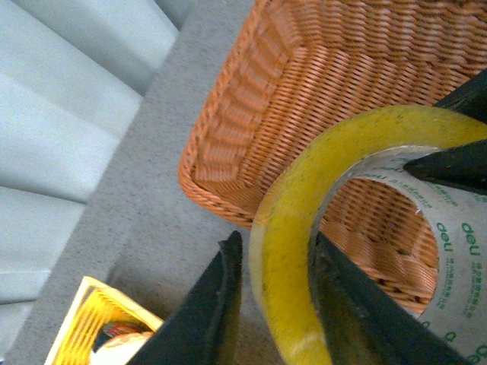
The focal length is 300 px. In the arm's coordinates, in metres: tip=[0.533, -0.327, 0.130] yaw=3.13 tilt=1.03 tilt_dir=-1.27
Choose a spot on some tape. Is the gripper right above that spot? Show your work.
Tape: pixel (286, 303)
Where the gripper would land: (273, 242)
Offset right in the image ≈ 0.005 m
Offset up in the image ≈ -0.020 m
Image right, in the arm's axes = (cos(yaw), sin(yaw)) = (cos(3.13), sin(3.13)) = (-1.000, 0.012)
Image up, in the arm's axes = (-sin(yaw), cos(yaw)) = (-0.012, -1.000)
Move = offset right · image right + offset up · image up = 0.005 · (-1.000, 0.012) + (-0.020) · (-0.012, -1.000) = (-0.005, 0.020) m
Goal = tip + move = (0.533, -0.327) + (-0.005, 0.020) = (0.528, -0.307) m
Length of the move = √((-0.005)² + 0.020²) = 0.021 m
Lined up (within 0.02 m)? 0.021 ≥ 0.02, so no
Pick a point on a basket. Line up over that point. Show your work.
Basket: pixel (227, 99)
Where the gripper would land: (273, 242)
Offset right in the image ≈ -0.082 m
Offset up in the image ≈ 0.174 m
Image right, in the arm's axes = (cos(yaw), sin(yaw)) = (cos(3.13), sin(3.13)) = (-1.000, 0.012)
Image up, in the arm's axes = (-sin(yaw), cos(yaw)) = (-0.012, -1.000)
Move = offset right · image right + offset up · image up = -0.082 · (-1.000, 0.012) + 0.174 · (-0.012, -1.000) = (0.080, -0.175) m
Goal = tip + move = (0.533, -0.327) + (0.080, -0.175) = (0.613, -0.502) m
Length of the move = √(0.080² + (-0.175)²) = 0.192 m
Lined up to begin with (within 0.02 m)? 0.192 ≥ 0.02, so no
